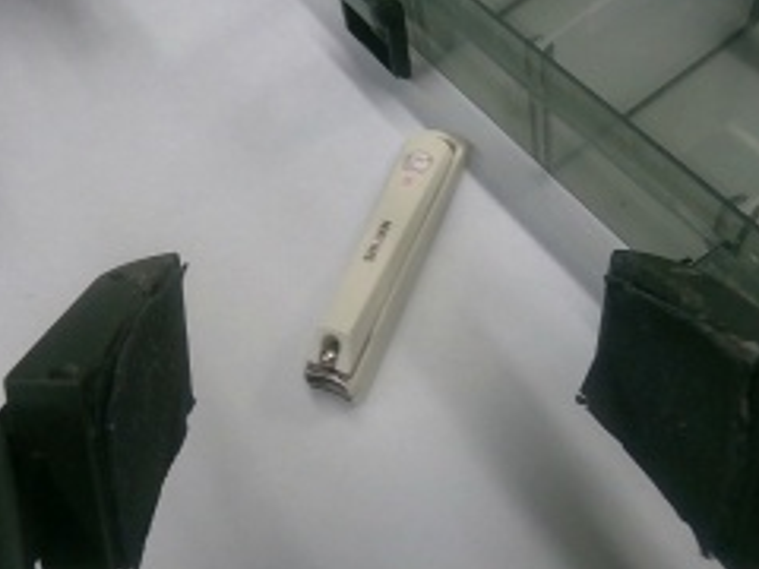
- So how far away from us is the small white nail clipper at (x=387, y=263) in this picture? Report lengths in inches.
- 6.0 inches
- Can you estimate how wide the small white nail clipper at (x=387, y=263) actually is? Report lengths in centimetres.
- 1.5 centimetres
